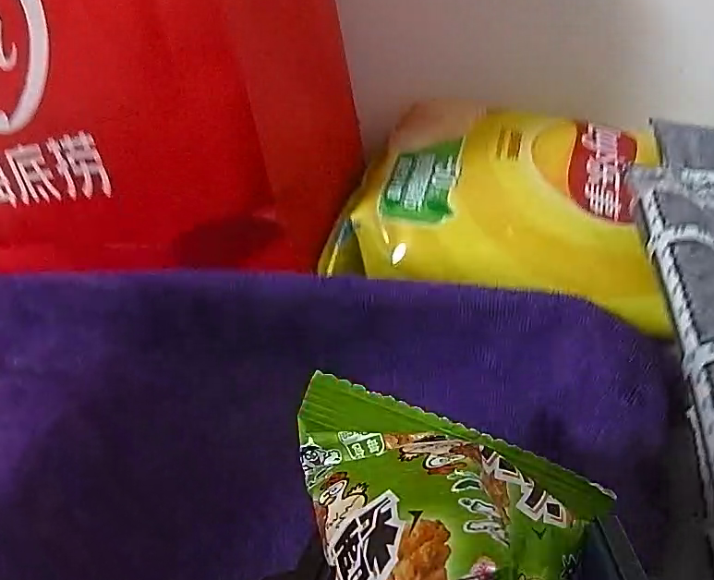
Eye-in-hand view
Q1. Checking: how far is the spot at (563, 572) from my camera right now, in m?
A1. 0.089 m

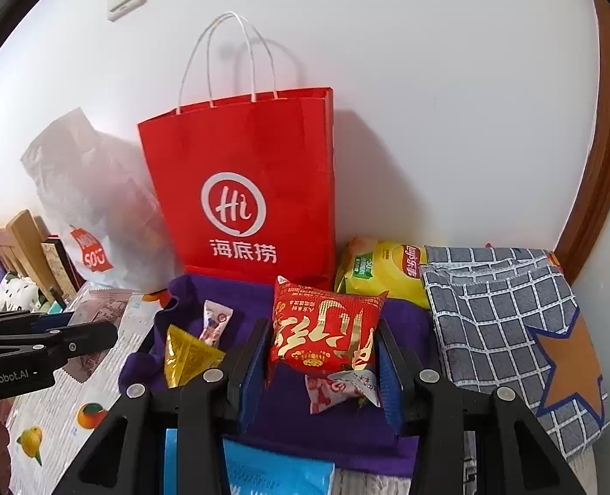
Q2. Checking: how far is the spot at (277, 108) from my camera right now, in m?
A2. 0.218 m

